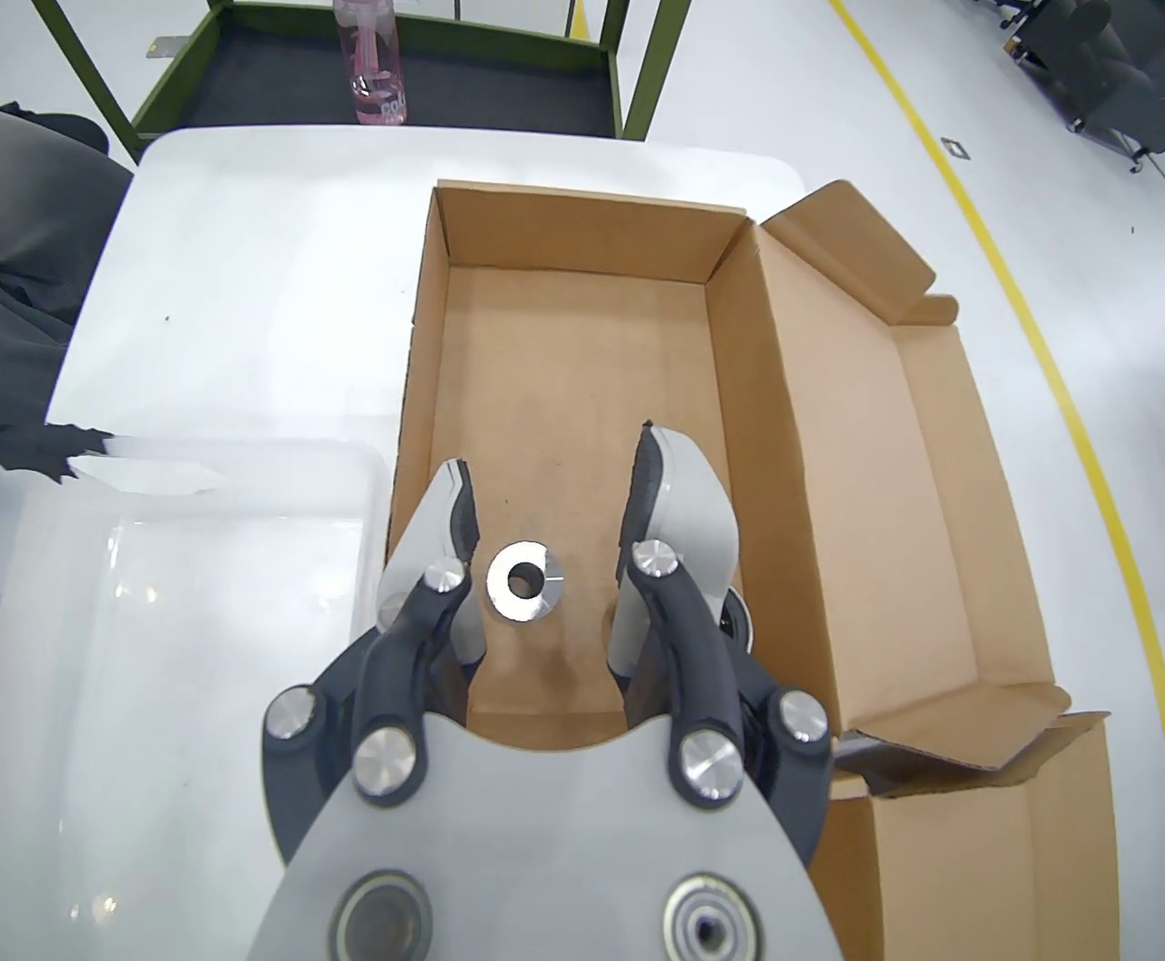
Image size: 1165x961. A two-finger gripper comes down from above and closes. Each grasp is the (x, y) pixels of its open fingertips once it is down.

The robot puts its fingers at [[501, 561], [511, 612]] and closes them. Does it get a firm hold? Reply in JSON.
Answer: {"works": false, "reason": "too_narrow"}

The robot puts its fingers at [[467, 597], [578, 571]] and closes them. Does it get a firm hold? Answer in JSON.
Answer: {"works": true}

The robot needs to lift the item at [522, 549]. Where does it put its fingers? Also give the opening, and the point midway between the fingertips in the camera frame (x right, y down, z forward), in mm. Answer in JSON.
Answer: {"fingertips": [[487, 545], [561, 621]], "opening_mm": 59, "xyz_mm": [-28, 68, 246]}

